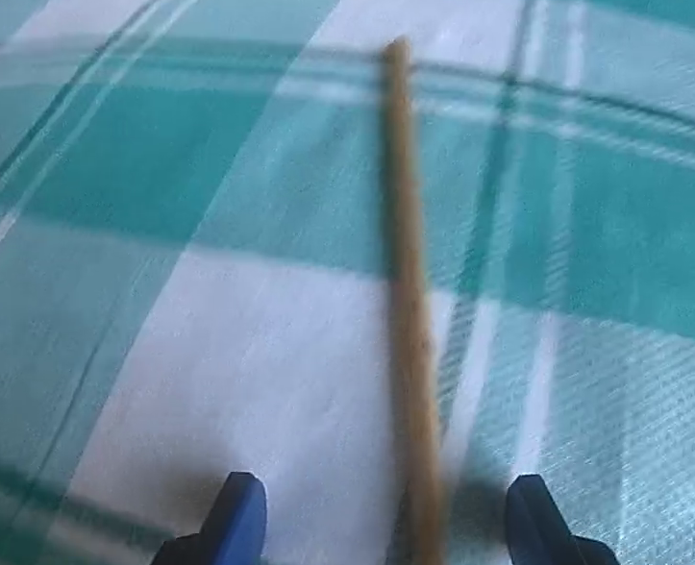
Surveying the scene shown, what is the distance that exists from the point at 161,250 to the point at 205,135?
4.9 centimetres

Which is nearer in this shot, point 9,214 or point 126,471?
point 126,471

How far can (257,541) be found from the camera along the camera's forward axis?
10.9 centimetres

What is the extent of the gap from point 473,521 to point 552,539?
0.031 meters

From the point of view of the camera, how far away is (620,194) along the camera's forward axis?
165 mm

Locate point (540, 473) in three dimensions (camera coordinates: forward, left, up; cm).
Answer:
(12.1, -4.3, -4.2)

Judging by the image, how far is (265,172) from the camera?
178mm

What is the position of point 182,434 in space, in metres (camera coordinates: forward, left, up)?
(0.132, 0.039, -0.035)

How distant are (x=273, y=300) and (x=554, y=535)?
9.1 centimetres

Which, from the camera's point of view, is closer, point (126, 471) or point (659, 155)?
point (126, 471)

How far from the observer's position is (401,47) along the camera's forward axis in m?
0.212

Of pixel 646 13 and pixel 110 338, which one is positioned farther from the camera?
pixel 646 13

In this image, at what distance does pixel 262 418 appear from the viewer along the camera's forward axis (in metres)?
0.134

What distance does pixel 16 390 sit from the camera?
14.1 cm

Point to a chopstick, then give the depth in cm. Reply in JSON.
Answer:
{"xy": [414, 375], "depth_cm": 13.7}

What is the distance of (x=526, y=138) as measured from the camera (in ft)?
0.592

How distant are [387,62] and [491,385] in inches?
5.08

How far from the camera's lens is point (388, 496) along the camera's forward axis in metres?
0.121
